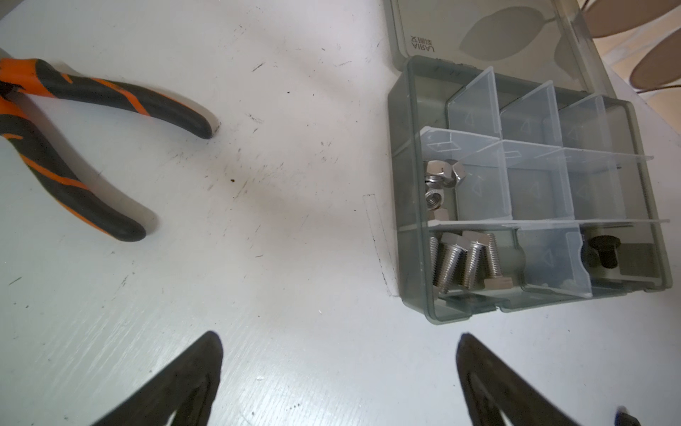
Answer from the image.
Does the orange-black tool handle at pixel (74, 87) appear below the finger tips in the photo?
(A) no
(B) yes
(A) no

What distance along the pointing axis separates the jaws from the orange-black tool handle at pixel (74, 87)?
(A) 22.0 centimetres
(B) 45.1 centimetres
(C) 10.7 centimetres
(C) 10.7 centimetres

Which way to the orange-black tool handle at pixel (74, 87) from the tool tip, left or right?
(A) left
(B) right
(A) left

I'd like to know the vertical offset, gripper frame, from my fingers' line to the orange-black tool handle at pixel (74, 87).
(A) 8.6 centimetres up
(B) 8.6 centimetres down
(A) 8.6 centimetres up

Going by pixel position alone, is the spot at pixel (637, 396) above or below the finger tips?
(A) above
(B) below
(B) below

